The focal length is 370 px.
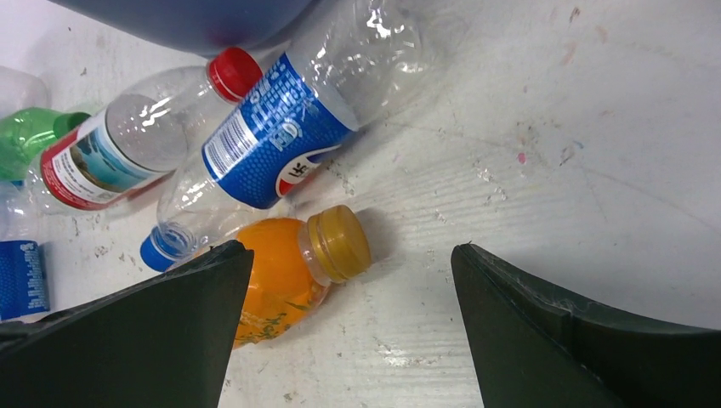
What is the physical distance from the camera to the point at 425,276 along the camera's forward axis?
0.675 feet

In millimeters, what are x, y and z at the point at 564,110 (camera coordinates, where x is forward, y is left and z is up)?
(180, -102, 45)

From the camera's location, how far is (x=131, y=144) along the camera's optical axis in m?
0.248

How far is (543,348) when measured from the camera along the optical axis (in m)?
0.079

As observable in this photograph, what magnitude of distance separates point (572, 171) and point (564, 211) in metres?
0.020

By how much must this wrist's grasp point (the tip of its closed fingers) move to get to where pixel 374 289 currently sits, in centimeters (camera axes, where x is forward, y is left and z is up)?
(7.0, -1.3, -3.3)

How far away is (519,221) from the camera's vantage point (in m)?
0.186

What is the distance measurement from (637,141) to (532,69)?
0.059 meters

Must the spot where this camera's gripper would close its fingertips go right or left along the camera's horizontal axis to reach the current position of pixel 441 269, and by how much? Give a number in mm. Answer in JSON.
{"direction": "right", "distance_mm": 49}

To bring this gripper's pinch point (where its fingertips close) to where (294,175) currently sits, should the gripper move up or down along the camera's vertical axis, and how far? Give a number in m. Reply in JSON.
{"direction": "up", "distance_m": 0.034}

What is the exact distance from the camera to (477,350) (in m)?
0.121

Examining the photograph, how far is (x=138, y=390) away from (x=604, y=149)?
0.648 feet

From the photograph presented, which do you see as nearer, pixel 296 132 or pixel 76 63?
pixel 296 132

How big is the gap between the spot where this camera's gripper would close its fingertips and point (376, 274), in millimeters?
75

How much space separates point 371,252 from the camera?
0.221 metres

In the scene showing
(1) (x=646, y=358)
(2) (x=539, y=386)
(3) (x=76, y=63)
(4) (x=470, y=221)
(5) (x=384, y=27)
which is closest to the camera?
(1) (x=646, y=358)

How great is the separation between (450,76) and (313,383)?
20.5cm

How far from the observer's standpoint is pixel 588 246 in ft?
0.563

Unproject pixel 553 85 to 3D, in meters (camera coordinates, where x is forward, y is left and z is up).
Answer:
(0.183, -0.098, 0.059)

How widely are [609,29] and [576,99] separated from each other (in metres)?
0.035

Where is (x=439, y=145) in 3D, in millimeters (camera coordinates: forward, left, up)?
(207, -46, 32)

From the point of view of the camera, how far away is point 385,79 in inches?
7.88

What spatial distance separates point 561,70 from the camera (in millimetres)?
182

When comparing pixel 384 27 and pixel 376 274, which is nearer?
pixel 384 27

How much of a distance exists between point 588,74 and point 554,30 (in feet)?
0.095

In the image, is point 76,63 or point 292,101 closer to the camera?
point 292,101

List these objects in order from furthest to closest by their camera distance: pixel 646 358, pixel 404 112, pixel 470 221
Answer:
1. pixel 404 112
2. pixel 470 221
3. pixel 646 358
